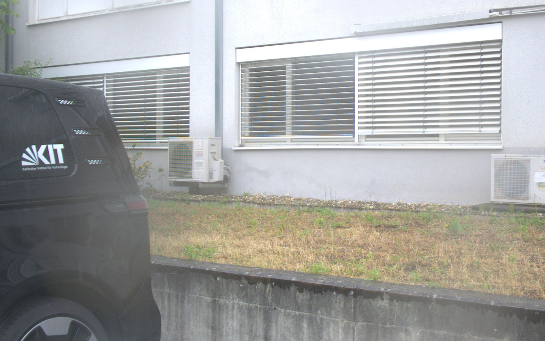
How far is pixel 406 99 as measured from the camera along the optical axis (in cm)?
1206

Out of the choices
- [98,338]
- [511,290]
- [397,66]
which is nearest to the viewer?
[98,338]

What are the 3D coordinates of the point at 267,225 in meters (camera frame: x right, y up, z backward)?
(-0.04, -0.62, -10.37)

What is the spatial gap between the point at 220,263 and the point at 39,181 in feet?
7.57

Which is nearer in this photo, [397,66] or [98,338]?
[98,338]

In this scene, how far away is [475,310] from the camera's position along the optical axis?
5.06 metres

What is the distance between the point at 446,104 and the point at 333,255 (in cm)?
685

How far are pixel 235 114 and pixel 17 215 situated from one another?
30.7ft

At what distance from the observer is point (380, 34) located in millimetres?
12197

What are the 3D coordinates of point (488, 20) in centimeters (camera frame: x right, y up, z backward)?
(249, 166, -1113)

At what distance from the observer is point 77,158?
4986 mm

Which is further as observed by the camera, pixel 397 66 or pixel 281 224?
pixel 397 66

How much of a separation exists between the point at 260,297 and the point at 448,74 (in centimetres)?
620

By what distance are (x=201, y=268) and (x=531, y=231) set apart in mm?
3755

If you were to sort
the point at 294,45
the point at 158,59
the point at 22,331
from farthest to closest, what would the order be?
the point at 158,59
the point at 294,45
the point at 22,331

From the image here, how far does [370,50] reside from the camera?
40.5ft

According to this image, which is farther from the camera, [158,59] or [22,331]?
[158,59]

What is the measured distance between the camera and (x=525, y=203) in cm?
1049

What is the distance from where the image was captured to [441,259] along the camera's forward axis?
7058mm

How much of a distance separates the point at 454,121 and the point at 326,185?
208cm

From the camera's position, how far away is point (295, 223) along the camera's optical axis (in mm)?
10268

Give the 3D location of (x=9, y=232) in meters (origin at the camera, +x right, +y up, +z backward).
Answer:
(-1.23, -0.31, -4.59)

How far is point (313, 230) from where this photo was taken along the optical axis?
956 cm
